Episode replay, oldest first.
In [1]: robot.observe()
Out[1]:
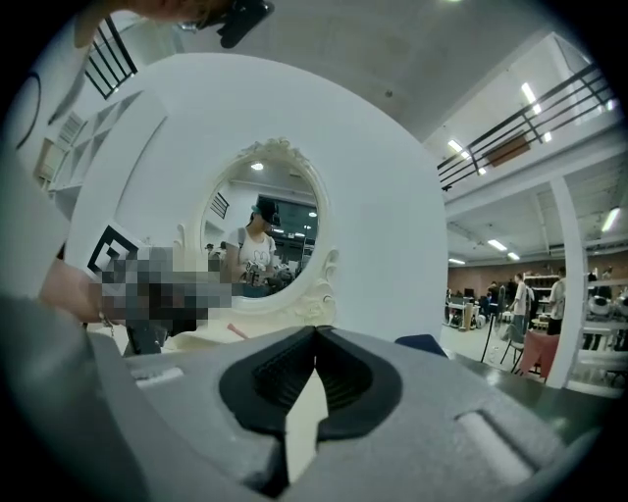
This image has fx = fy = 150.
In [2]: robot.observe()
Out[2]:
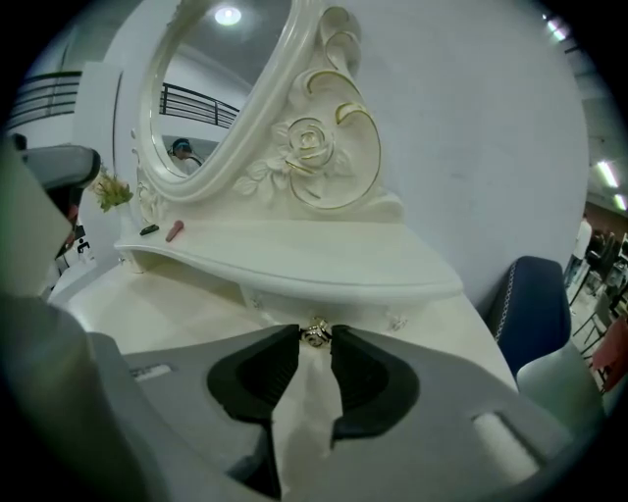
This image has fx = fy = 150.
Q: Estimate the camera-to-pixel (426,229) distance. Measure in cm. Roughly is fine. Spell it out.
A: nineteen centimetres
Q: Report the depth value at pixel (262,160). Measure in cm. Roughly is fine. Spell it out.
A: eighteen centimetres
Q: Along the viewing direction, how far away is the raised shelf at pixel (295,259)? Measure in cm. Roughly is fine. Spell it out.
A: ten centimetres
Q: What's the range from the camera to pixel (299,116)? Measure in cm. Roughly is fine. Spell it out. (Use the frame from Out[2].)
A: fourteen centimetres
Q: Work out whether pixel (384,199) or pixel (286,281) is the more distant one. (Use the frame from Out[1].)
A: pixel (384,199)
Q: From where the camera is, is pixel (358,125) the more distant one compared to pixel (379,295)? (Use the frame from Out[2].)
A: yes
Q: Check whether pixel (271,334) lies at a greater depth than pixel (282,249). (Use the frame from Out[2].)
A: no
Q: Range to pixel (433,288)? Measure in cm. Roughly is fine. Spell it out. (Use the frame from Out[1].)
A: sixty-nine centimetres
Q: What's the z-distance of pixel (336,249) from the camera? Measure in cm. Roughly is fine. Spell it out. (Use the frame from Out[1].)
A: fifty-five centimetres
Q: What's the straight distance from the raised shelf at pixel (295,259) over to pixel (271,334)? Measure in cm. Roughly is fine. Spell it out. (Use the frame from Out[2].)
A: five centimetres
